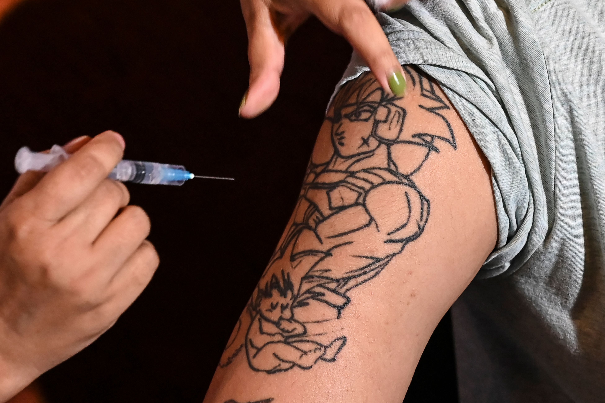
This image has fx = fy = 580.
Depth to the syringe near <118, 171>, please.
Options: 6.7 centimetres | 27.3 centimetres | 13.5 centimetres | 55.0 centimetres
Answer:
27.3 centimetres
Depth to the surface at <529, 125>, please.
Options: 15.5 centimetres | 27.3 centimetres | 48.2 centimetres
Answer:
27.3 centimetres
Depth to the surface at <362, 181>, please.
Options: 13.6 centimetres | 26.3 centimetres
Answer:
26.3 centimetres
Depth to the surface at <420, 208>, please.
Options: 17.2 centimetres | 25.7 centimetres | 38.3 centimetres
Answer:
25.7 centimetres
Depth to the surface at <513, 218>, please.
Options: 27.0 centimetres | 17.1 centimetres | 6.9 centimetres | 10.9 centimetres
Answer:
27.0 centimetres
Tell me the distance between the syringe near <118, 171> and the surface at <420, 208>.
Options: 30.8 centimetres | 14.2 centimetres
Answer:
14.2 centimetres
